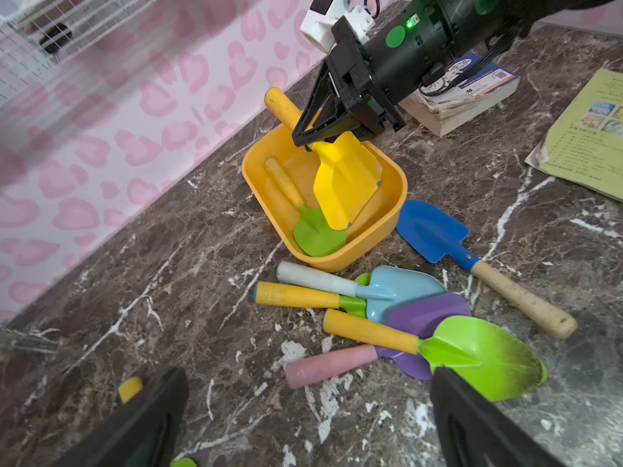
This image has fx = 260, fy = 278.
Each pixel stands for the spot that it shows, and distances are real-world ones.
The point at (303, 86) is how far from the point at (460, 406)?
About 61.6cm, straight-line.
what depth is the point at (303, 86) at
Roughly 57.9cm.
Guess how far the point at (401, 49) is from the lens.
About 20.7cm.
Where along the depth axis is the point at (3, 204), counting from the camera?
43.7cm, roughly.
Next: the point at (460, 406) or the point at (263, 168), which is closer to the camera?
That would be the point at (460, 406).
